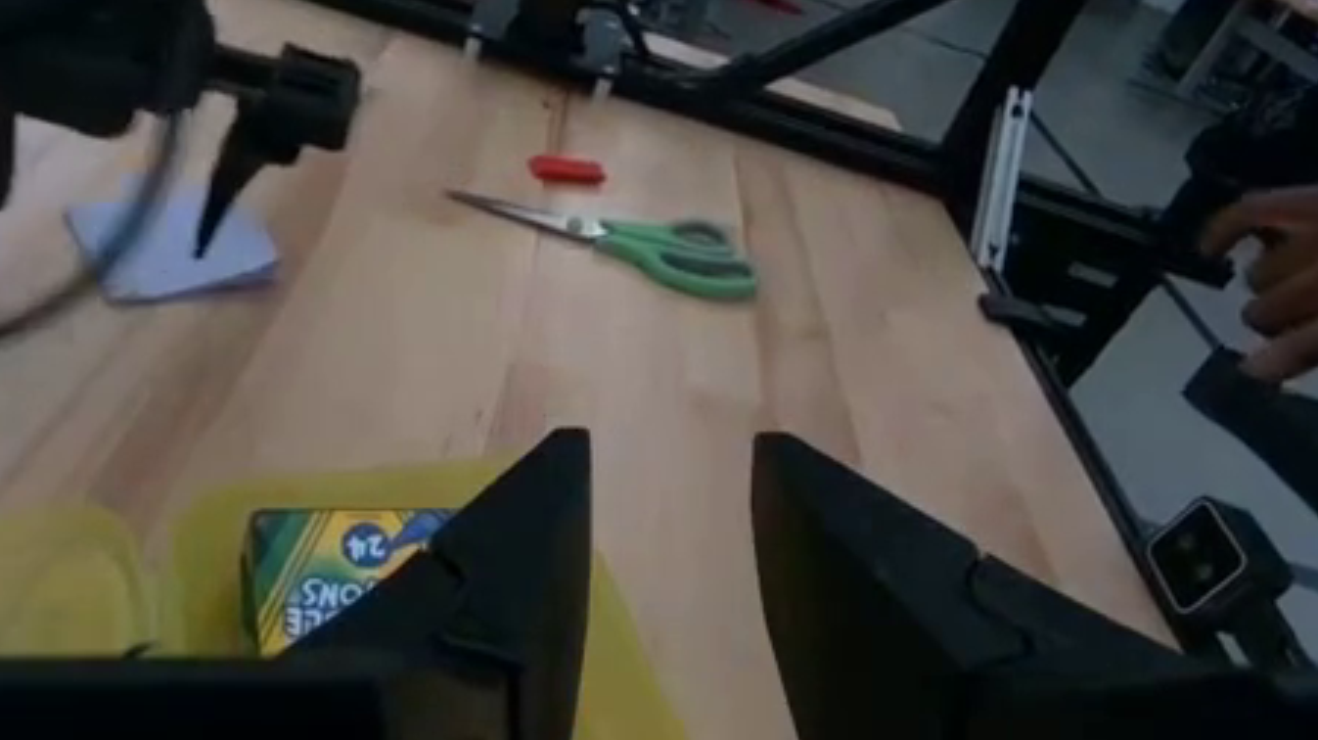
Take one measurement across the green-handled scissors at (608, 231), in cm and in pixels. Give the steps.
Physical size: about 18.5 cm
Endpoints: (463, 190), (756, 274)
Size in the image = sqrt((756 - 463)^2 + (274 - 190)^2) = 305 px
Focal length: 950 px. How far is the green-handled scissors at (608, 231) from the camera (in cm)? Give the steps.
Distance = focal length * physical size / size in the image = 950 * 18.5 / 305 = 57.6 cm
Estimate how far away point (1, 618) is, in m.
0.28
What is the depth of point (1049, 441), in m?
0.55
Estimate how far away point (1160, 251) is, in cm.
83.0
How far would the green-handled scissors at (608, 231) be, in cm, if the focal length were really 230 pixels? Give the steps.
Distance = focal length * physical size / size in the image = 230 * 18.5 / 305 = 14.0 cm
